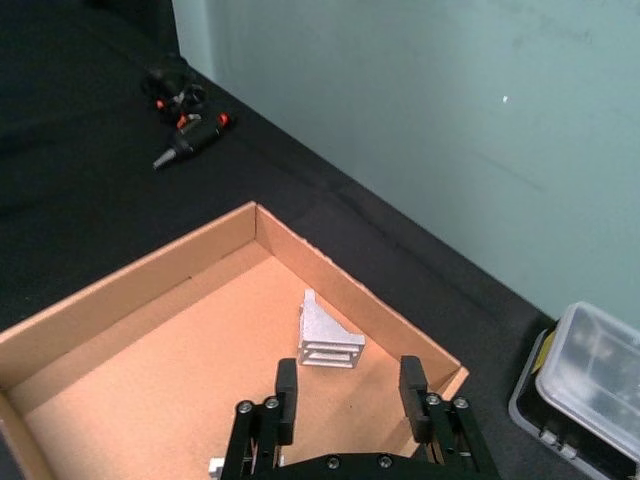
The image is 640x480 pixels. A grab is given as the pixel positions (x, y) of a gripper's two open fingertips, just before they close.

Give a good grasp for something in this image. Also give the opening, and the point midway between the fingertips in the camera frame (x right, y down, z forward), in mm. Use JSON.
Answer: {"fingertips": [[283, 298], [349, 392]], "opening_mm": 83, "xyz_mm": [-4, 71, 274]}

